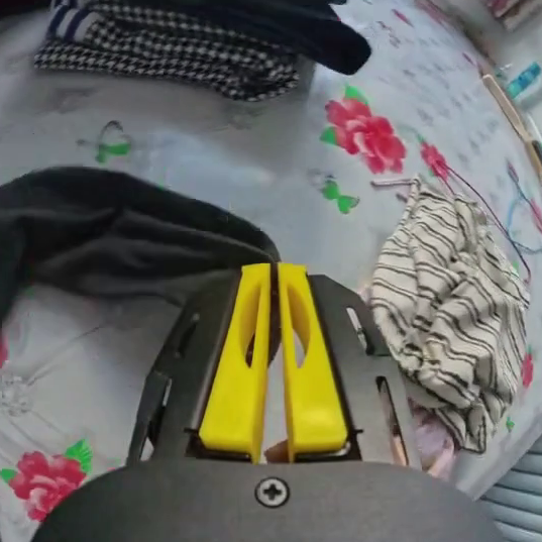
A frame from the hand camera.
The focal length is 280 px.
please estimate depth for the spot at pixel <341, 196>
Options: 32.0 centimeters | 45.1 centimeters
32.0 centimeters
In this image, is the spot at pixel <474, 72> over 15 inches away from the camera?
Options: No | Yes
Yes
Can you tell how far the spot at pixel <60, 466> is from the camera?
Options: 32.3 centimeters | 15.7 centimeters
15.7 centimeters
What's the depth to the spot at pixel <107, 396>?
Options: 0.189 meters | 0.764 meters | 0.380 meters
0.189 meters
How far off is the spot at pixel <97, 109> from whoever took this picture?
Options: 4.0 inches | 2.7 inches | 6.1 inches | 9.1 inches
9.1 inches
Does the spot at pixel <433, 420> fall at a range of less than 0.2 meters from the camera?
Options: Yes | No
No
